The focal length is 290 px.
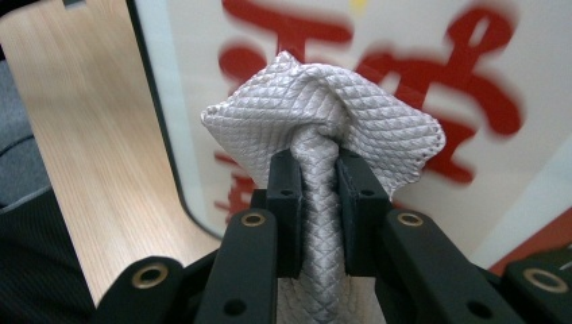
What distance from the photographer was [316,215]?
0.086 m

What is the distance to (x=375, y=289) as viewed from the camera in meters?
0.077

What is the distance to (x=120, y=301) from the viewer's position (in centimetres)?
5.1

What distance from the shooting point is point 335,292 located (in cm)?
8.1

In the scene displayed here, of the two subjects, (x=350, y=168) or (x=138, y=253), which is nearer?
(x=350, y=168)

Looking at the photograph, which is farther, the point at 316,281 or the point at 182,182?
the point at 182,182

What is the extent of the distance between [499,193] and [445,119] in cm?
4.2

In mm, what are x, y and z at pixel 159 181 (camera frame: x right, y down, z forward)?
(-84, 13, 195)

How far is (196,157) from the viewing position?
15.3cm

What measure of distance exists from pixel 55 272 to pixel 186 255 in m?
0.100

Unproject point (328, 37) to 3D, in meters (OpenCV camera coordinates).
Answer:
(0.013, -0.039, 0.091)

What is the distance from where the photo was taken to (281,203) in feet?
0.241

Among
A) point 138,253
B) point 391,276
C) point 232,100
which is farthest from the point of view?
point 138,253

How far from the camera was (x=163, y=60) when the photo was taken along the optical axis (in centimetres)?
12.2

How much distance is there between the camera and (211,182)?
0.161m

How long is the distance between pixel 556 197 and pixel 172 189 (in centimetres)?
18.9

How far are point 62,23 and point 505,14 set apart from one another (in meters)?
0.382
